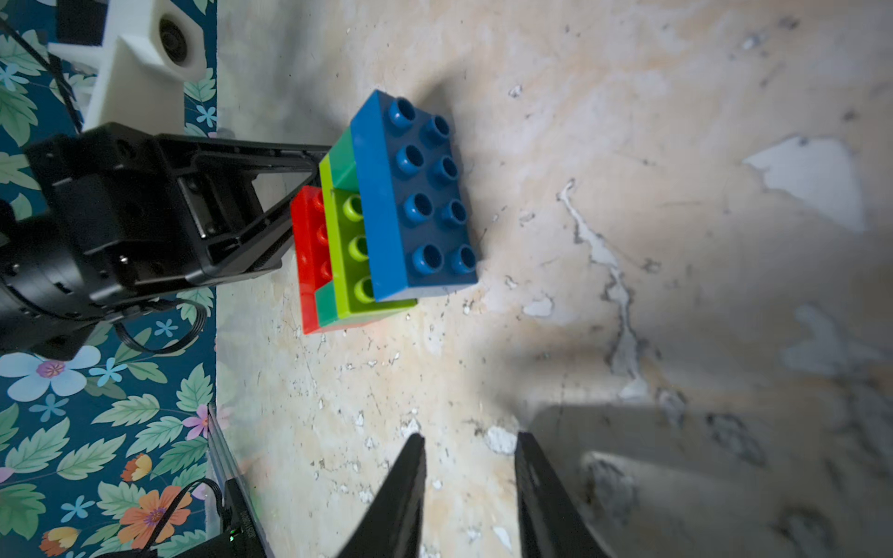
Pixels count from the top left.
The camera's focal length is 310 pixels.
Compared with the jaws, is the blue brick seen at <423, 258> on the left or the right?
That's left.

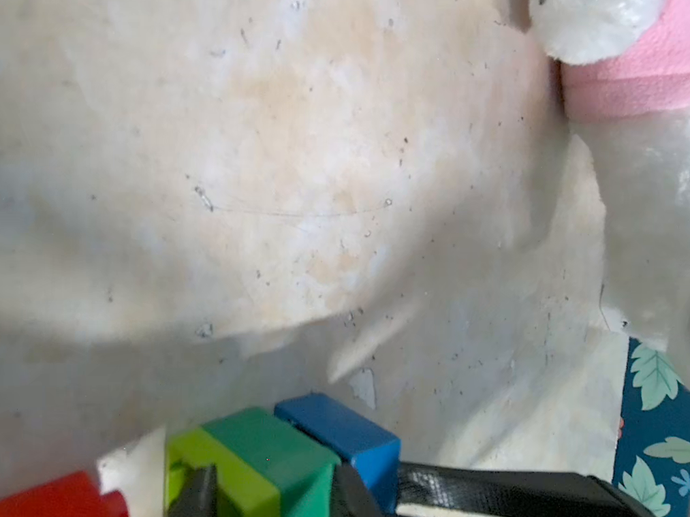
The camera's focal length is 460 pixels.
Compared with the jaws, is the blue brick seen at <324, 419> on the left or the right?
That's right.

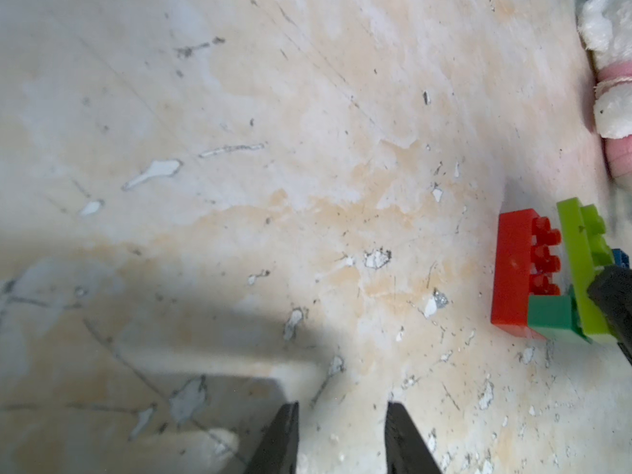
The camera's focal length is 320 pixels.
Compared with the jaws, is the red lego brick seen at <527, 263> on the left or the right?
That's right.

